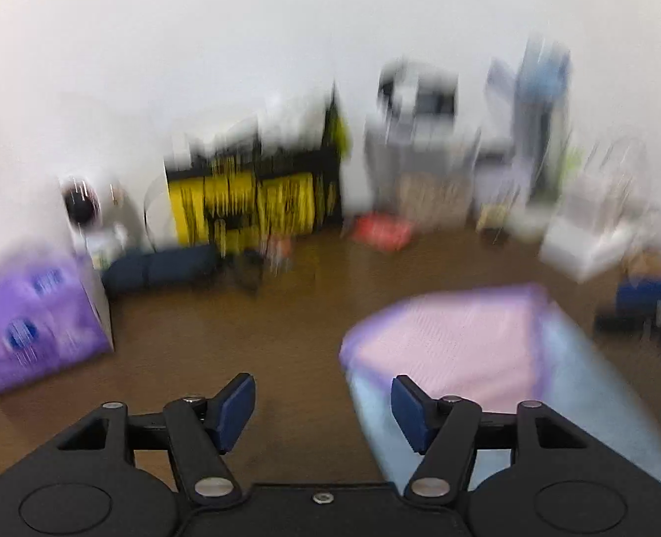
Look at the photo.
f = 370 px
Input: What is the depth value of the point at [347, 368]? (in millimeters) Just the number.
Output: 247
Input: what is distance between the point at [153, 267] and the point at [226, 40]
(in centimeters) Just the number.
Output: 28.0
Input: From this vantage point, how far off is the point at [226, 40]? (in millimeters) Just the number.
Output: 372
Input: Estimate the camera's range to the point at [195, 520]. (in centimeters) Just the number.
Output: 4.7
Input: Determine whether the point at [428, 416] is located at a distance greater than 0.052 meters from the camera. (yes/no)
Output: yes
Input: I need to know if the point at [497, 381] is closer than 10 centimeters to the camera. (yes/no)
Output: no
